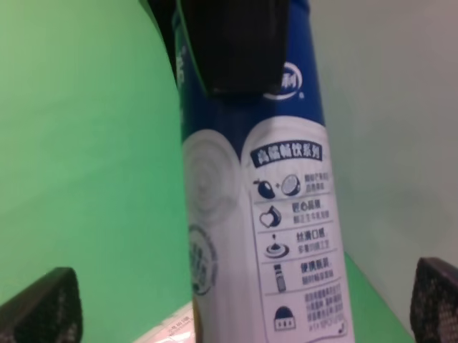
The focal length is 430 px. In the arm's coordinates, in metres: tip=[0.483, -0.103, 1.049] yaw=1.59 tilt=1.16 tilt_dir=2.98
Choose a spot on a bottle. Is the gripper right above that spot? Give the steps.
Bottle: pixel (250, 215)
Where the gripper would land: (232, 288)
Error right in the image ≈ 0.000 m
Error up in the image ≈ 0.017 m
Image right, in the arm's axes = (cos(yaw), sin(yaw)) = (cos(1.59), sin(1.59)) = (-0.019, 1.000)
Image up, in the arm's axes = (-sin(yaw), cos(yaw)) = (-1.000, -0.019)
Move = error right * image right + error up * image up = 0.000 * (-0.019, 1.000) + 0.017 * (-1.000, -0.019) = (-0.017, 0.000) m
New position = tip + move = (0.483, -0.103) + (-0.017, 0.000) = (0.466, -0.103) m
Length of the move = sqrt((-0.017)^2 + 0.000^2) = 0.017 m
Lined up (within 0.02 m)? 0.017 < 0.02, so yes
